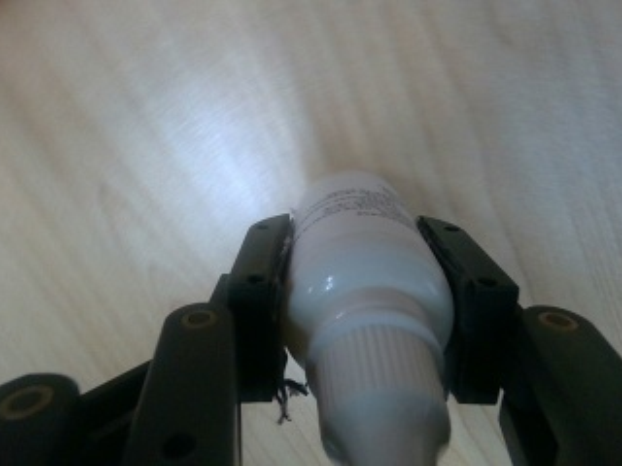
Locate the tabletop with one point.
[92, 175]

How far is pixel [488, 268] from where the picture was taken?
~8.0 cm

Find the ribbed cap. Give the pixel, then the depth in centimeters.
[374, 379], 5.9 cm

In the actual world, pixel [234, 305] is how far from pixel [358, 362]?
~2.6 cm

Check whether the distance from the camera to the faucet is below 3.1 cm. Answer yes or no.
no faucet in view

Estimate how far from the lens the small white bottle is.
~7.3 cm

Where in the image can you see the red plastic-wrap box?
red plastic-wrap box not visible

